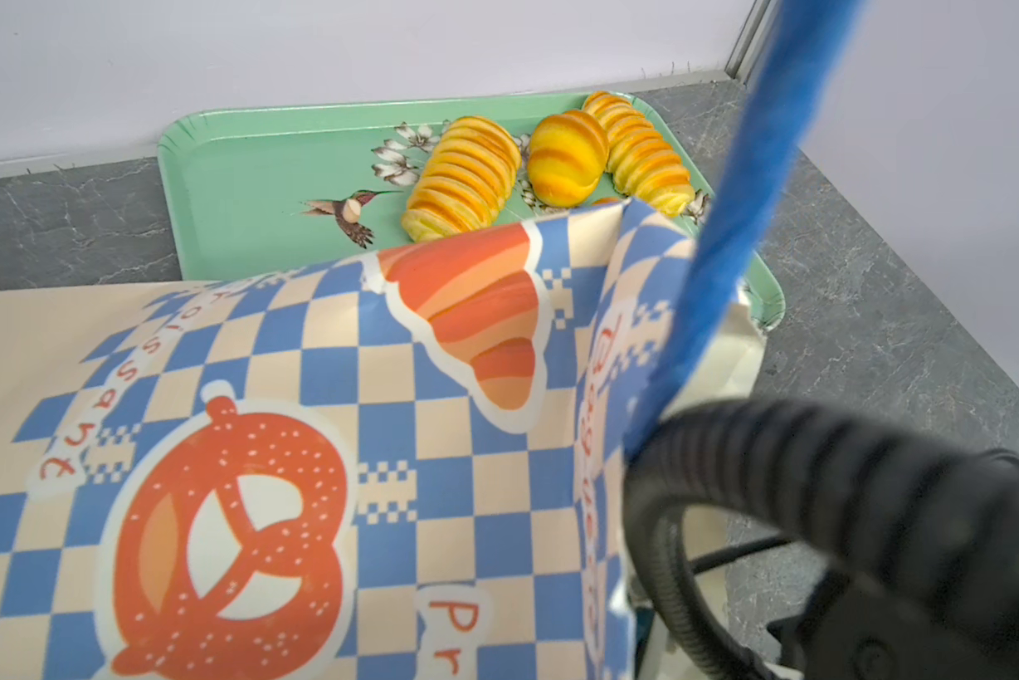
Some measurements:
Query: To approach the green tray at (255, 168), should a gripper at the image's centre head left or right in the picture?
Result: left
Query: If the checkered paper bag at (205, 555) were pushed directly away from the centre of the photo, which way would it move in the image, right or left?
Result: left
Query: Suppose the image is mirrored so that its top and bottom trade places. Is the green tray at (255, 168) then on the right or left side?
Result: left
